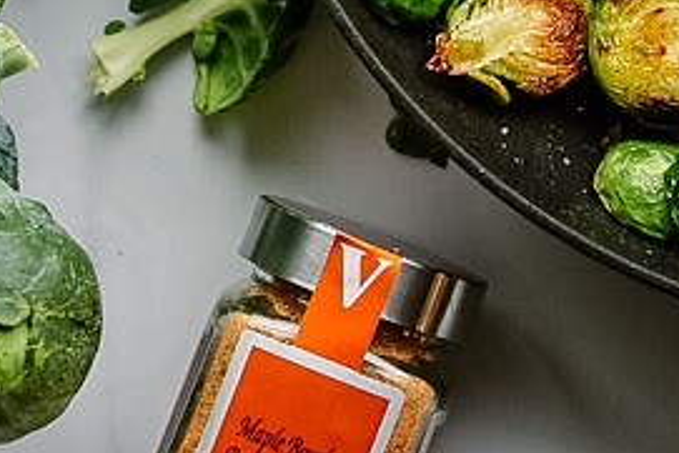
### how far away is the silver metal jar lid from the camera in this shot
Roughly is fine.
515 millimeters

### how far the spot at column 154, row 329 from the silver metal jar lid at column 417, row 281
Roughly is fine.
67 millimeters

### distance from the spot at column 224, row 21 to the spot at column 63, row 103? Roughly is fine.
36 millimeters

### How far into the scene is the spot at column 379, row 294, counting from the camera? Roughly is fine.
509 millimeters

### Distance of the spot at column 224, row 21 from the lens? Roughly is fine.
549 millimeters

